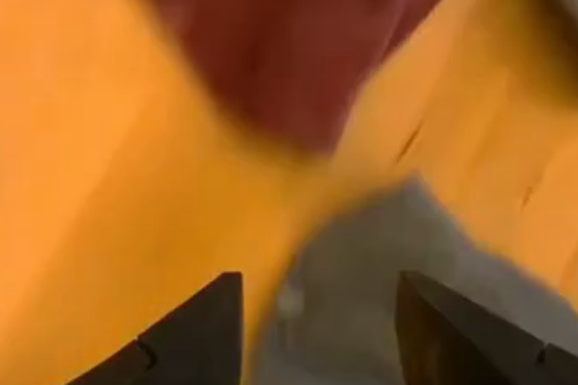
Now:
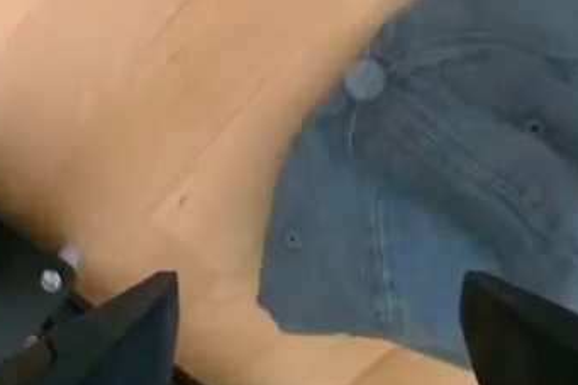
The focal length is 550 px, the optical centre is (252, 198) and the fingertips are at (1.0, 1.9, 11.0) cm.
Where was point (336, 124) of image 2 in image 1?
[279, 340]
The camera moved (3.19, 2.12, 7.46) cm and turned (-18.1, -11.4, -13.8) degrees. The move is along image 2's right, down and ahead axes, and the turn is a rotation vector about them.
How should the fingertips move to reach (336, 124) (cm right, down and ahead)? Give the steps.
Match in image 1: (279, 340)
Lens distortion: small
With the camera's turn undone = (279, 340) rotated by (18.1, 11.4, 13.8) degrees = (374, 181)
Shift in y = 181 - 124 = 57 px
Pixels from centre = 181 - 198 = -17 px
Depth = (focal length * move down - pixels from centre * move ahead) / shift = (550 * 2.12 - (-17) * 7.46) / 57 = (1166 - (-126.82)) / 57 = 1292.82 / 57 = 22.7 cm
Right of the camera = (x - centre x) * depth / focal length = (336 - 252) * 22.7 / 550 = 3.5 cm
Down from the camera = (y - centre y) * depth / focal length = (124 - 198) * 22.7 / 550 = -3.1 cm
From the fingertips = (right, down, depth) - fingertips = (3.5, -3.1, 22.7) - (1.0, 1.9, 11.0) = (2.5, -5.0, 11.7) cm
Is that point where the fingertips would close? no
